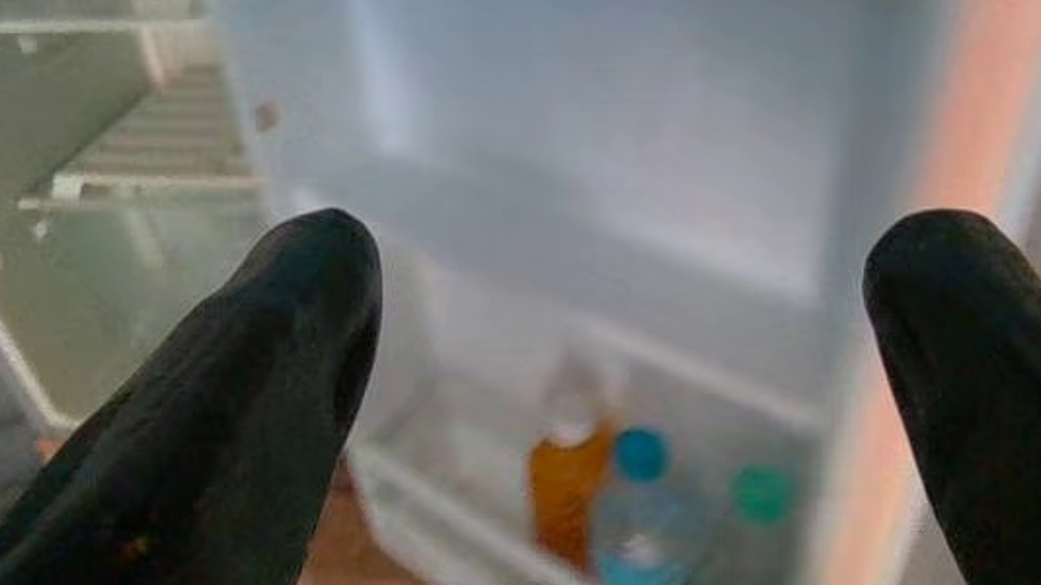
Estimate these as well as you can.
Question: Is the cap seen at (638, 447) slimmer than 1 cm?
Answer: no

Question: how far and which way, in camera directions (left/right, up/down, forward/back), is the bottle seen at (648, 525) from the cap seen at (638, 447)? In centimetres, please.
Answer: 0.4 cm right / 4.0 cm down / 1.4 cm back

